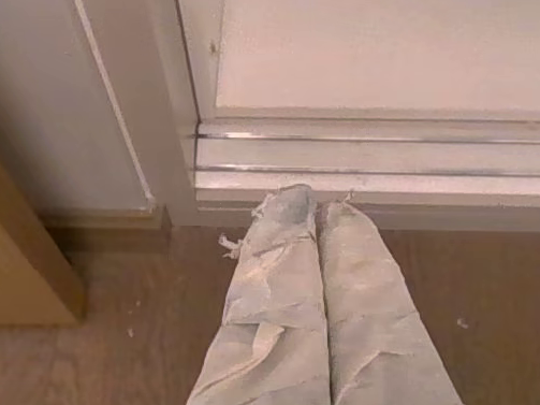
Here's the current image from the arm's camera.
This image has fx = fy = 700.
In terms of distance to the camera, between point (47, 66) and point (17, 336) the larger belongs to point (17, 336).
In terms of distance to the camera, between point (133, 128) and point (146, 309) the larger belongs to point (146, 309).
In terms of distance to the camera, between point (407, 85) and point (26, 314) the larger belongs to point (407, 85).
